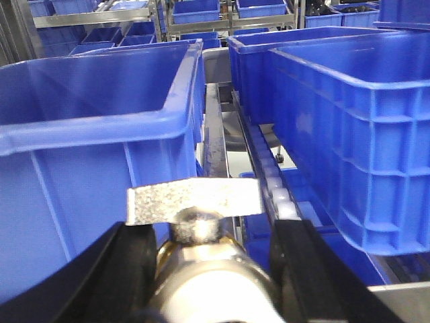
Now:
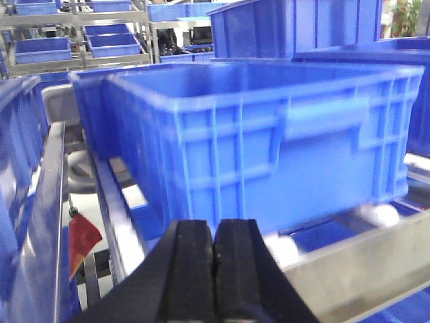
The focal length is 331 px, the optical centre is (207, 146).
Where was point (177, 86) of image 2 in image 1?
[341, 56]
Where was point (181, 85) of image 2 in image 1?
[345, 55]
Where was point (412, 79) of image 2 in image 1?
out of view
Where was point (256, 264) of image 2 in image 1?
on the gripper
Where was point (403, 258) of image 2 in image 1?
out of view
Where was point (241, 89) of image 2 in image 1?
[418, 63]
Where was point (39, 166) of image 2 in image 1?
[201, 126]
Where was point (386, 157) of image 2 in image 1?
out of view
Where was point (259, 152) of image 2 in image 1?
out of view
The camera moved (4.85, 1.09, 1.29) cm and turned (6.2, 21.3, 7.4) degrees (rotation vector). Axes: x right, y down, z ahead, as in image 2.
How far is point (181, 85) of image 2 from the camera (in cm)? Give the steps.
Same point in image 1: (345, 55)
Lens distortion: small
Corrected for the turn = (345, 55) rotated by (-6.2, -21.3, -7.4) degrees = (204, 90)
Parallax in x = 204 - 181 = 23 px
Pixels from centre = 204 - 207 = -3 px
Depth = (focal length * move right - pixels from centre * move ahead) / parallax = (331 * 4.85 - (-3) * 1.29) / 23 = (1605.35 - (-3.87)) / 23 = 1609.22 / 23 = 70.0 cm
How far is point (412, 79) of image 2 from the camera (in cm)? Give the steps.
Same point in image 1: out of view, so can't triangulate
Depth by eye: about 37.1 cm
